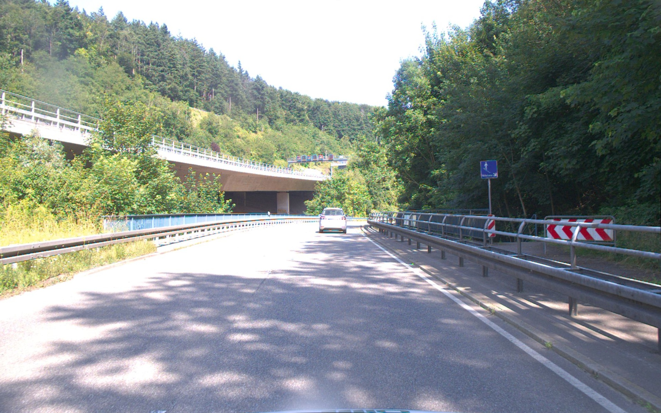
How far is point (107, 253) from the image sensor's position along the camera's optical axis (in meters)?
13.9

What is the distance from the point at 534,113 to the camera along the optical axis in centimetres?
2045

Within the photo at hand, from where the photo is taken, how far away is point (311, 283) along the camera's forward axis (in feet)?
36.4

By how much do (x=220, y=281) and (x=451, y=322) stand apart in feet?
18.2

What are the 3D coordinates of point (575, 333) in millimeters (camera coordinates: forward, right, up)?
(6490, 2800, -1448)

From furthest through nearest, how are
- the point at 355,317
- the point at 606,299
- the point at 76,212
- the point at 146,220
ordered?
the point at 146,220 > the point at 76,212 > the point at 355,317 > the point at 606,299

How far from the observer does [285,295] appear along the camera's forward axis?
9.65m

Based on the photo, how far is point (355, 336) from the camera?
6.60 m

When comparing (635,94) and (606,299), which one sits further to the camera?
(635,94)

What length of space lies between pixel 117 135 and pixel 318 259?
15.1 meters

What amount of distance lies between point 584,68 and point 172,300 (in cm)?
1743

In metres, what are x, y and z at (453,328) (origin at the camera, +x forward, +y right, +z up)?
(7.10, 1.50, -1.53)

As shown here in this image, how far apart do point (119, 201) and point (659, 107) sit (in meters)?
16.6

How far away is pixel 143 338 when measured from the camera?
636 centimetres

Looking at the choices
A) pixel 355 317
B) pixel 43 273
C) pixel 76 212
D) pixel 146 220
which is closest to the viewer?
pixel 355 317

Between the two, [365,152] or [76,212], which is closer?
[76,212]

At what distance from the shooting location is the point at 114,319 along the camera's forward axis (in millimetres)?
7439

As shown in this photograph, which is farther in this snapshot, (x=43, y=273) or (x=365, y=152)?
(x=365, y=152)

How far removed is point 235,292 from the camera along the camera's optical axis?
984 cm

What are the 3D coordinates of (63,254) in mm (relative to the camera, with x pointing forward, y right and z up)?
(11800, -5776, -1046)

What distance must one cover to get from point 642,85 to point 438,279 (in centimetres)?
545

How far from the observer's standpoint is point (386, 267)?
46.6ft

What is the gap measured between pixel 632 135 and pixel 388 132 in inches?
1419
